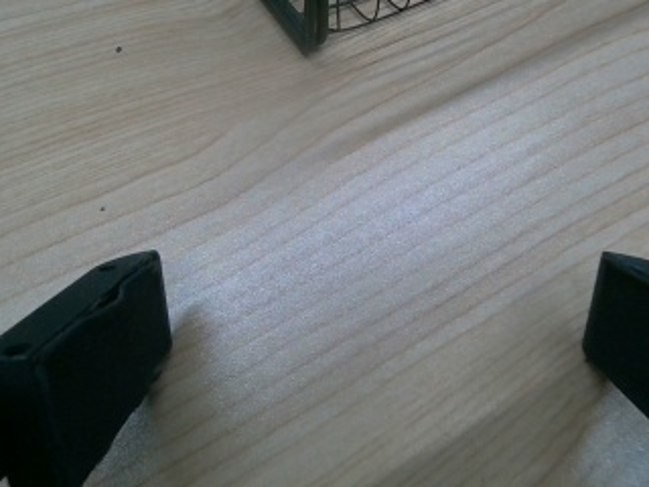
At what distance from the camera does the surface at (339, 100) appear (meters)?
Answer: 0.129 m
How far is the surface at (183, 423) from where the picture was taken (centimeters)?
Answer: 9.1 cm
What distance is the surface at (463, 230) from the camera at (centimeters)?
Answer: 11.0 cm
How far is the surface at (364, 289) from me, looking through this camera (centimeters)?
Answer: 10.3 cm
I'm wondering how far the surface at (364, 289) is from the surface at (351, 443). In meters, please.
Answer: 0.033 m
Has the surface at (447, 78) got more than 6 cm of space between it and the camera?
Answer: yes
